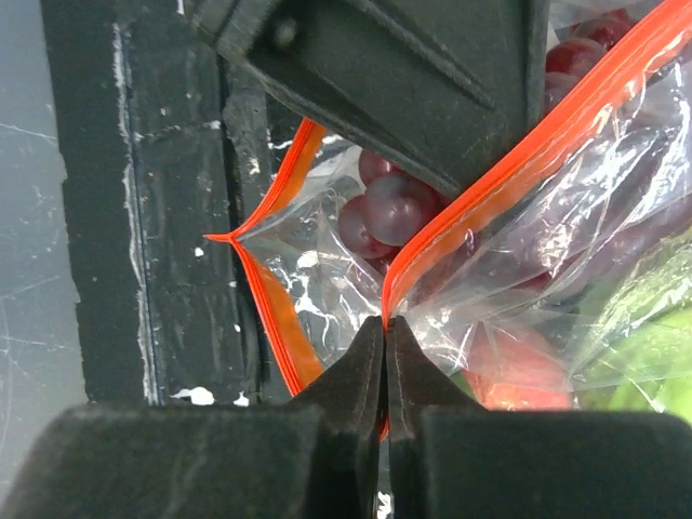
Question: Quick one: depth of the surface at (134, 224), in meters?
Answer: 0.309 meters

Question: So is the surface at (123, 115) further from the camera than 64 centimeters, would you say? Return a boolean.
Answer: false

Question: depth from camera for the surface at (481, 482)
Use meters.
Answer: 0.030 meters

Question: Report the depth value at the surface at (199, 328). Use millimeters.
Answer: 301 millimeters

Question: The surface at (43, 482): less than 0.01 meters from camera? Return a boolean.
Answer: false

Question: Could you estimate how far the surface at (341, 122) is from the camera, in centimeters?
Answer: 10.0 centimeters

